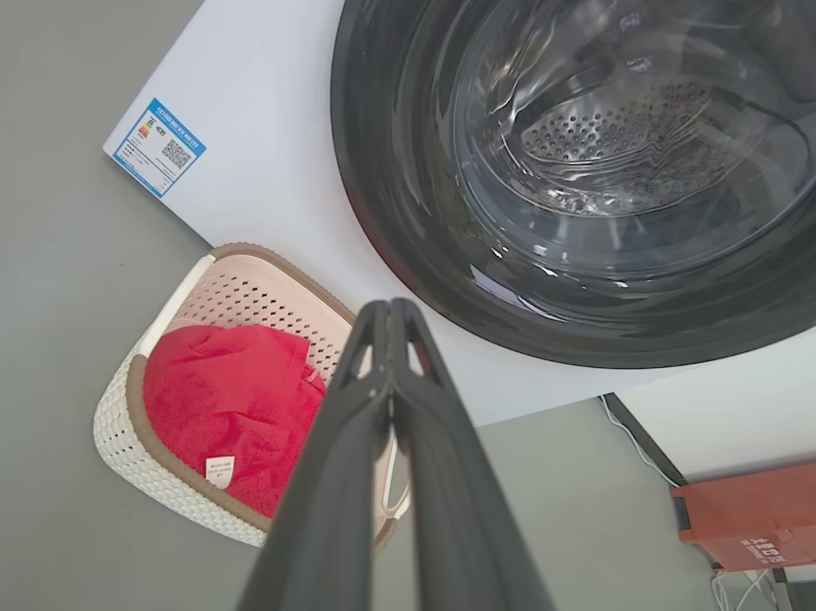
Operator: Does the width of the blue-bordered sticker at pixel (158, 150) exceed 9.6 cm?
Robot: no
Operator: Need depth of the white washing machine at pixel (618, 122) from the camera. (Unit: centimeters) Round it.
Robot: 44 cm
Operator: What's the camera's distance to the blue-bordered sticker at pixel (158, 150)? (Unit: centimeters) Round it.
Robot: 55 cm
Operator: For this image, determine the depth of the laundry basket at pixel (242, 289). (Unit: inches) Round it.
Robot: 22 in
